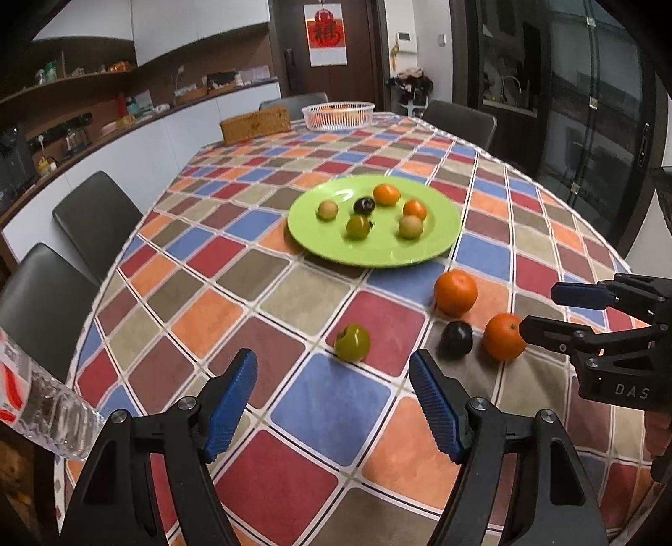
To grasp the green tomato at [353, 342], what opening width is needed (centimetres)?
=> 2.6 centimetres
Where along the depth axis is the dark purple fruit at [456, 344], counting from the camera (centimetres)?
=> 17.8 centimetres
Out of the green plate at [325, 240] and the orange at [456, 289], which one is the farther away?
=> the green plate
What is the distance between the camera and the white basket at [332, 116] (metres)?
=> 0.716 metres
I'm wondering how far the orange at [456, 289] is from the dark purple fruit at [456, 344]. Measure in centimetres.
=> 4.7 centimetres
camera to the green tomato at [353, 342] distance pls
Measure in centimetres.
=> 18.3 centimetres
